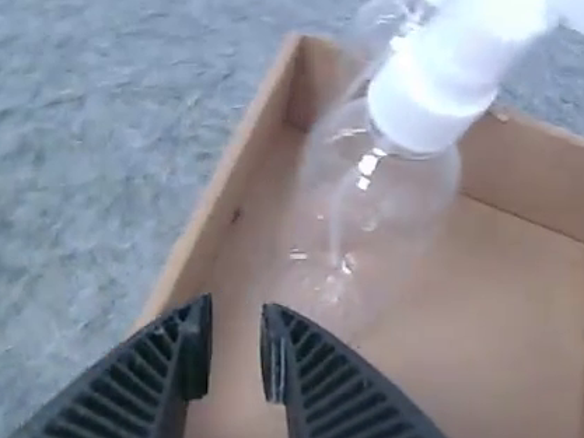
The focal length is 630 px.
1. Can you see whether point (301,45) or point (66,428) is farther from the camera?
point (301,45)
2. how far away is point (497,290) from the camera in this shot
10.0 inches
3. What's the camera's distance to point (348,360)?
4.3 inches
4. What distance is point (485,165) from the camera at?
10.4 inches
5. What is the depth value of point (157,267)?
9.0 inches
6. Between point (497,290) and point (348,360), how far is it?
6.3 inches
